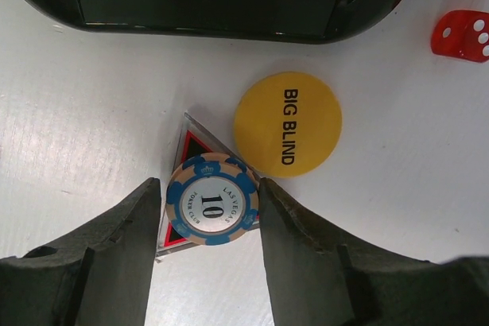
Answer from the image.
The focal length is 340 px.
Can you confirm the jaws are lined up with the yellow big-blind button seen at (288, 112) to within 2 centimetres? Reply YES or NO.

NO.

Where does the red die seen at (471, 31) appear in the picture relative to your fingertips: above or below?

Above.

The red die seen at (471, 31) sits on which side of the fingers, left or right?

right

